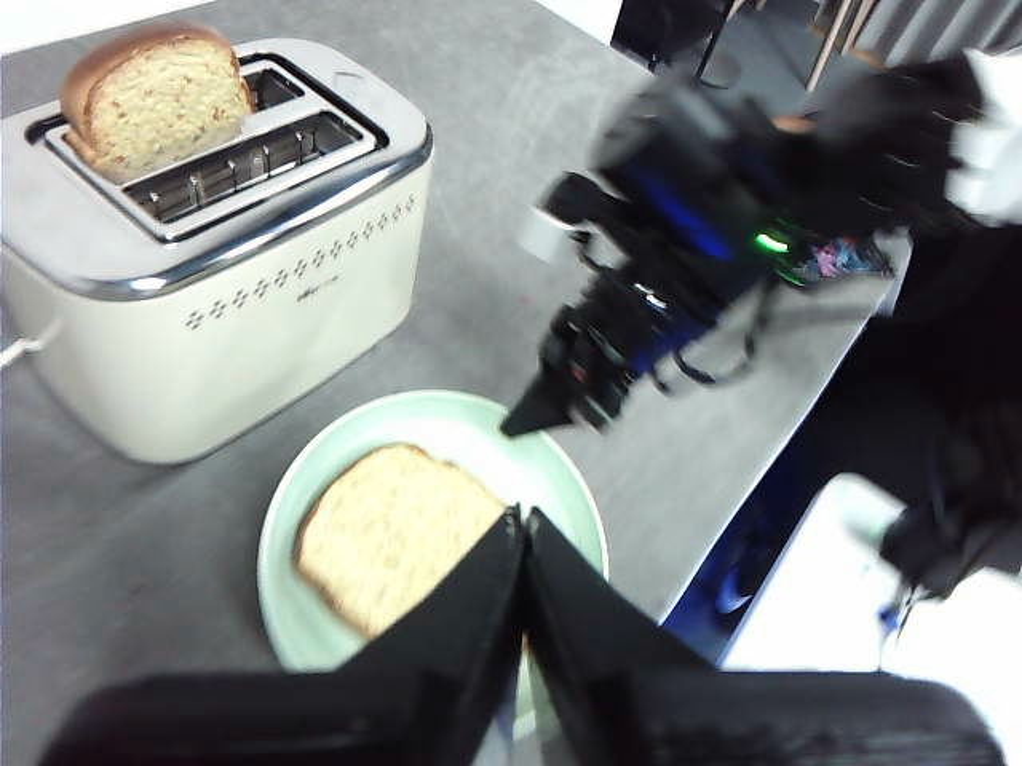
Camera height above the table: 17.9 in
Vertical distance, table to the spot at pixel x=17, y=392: 0.0 in
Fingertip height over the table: 13.3 in
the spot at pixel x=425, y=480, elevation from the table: 1.9 in
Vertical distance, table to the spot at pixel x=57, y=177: 7.1 in
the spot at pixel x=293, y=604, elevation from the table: 1.7 in
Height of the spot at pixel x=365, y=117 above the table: 7.2 in
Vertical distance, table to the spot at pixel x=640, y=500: 0.0 in
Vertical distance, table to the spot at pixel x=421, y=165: 6.9 in
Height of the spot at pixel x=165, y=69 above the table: 8.4 in
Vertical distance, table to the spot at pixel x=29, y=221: 7.1 in
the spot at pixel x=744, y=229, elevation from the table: 10.3 in
